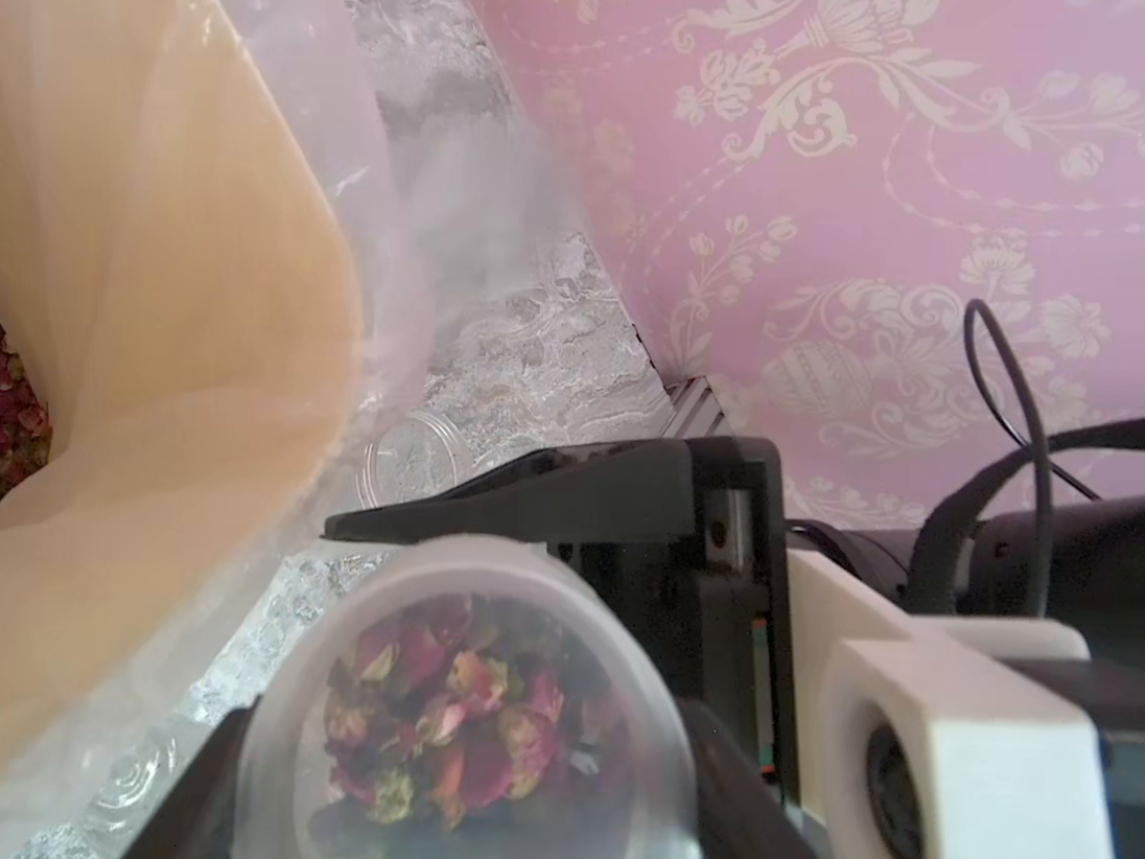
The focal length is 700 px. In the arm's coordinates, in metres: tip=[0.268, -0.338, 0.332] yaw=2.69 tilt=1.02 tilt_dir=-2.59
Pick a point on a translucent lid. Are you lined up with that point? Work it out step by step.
Translucent lid: at (467, 764)
Going straight down, the gripper lands at: (470, 736)
Gap right in the picture ≈ -0.010 m
Gap up in the picture ≈ 0.000 m
Picture right, in the arm's axes = (cos(yaw), sin(yaw)) = (cos(2.69), sin(2.69)) = (-0.900, 0.436)
Picture up, in the arm's axes = (-sin(yaw), cos(yaw)) = (-0.436, -0.900)
Move = gap right × picture right + gap up × picture up = -0.010 × (-0.900, 0.436) + 0.000 × (-0.436, -0.900) = (0.009, -0.004) m
Goal = tip + move = (0.268, -0.338) + (0.009, -0.004) = (0.277, -0.342) m
Length of the move = √(0.009² + (-0.004)²) = 0.010 m
Lined up (within 0.02 m)? 0.010 < 0.02, so yes
